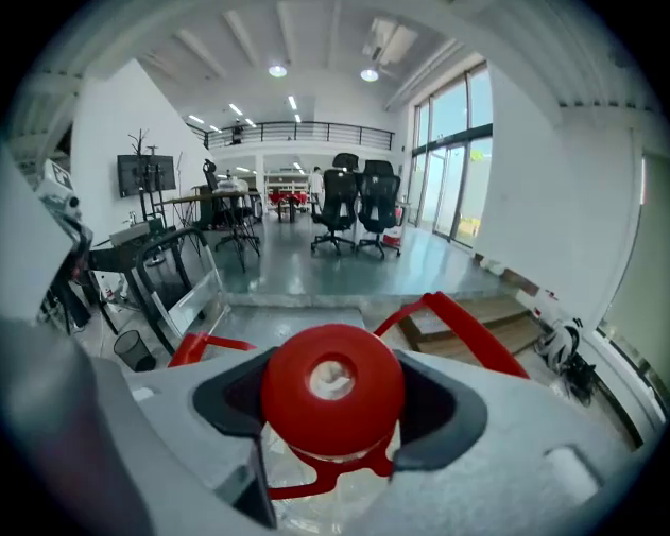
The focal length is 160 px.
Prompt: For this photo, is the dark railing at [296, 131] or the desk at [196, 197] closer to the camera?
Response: The desk

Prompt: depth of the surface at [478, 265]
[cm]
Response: 214.6 cm

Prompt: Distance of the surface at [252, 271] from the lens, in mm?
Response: 1499 mm

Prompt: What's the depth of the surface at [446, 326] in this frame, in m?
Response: 1.070 m

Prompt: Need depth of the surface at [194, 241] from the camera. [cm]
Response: 231.6 cm

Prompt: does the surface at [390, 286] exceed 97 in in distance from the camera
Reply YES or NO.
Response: NO

